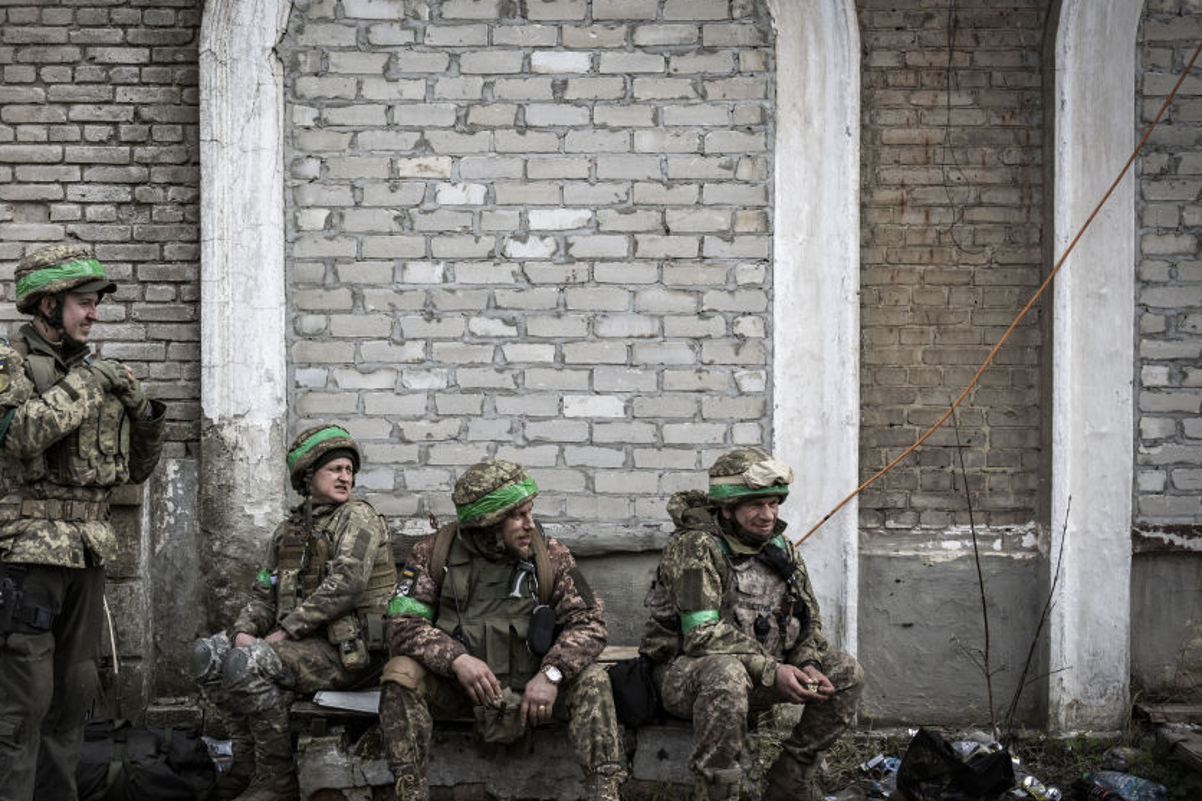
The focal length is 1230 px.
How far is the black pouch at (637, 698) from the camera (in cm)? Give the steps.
Edge pixels: (629, 658), (644, 727)
Actual size: about 27.7 cm
Apparent size = sqrt((644 - 629)^2 + (727 - 658)^2) = 71 px
Distance = focal length * actual size / apparent size = 1230 * 27.7 / 71 = 479.9 cm
